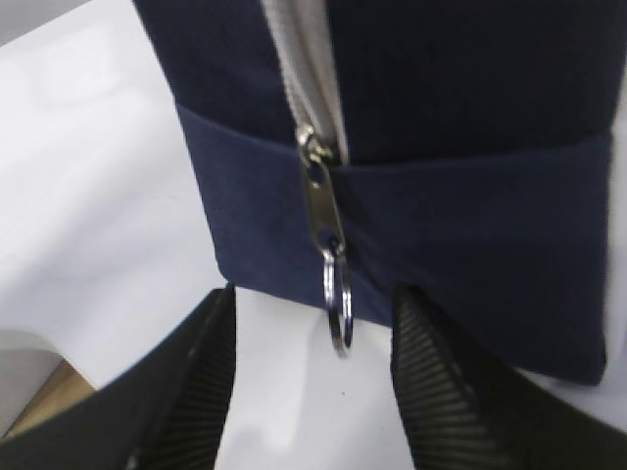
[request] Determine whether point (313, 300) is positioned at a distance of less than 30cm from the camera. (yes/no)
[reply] Yes.
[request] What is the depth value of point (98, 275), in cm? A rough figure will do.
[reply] From where the picture was taken, point (98, 275) is about 24cm away.
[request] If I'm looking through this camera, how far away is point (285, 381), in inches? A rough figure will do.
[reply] Along the camera's viewing axis, point (285, 381) is 7in out.
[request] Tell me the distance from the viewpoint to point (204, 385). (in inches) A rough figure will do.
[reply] The distance between the lens and point (204, 385) is 4in.
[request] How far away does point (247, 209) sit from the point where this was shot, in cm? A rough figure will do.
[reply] From the lens, point (247, 209) is about 14cm away.
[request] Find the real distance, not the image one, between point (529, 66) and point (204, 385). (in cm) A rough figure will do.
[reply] Between point (529, 66) and point (204, 385), the distance is 8cm.
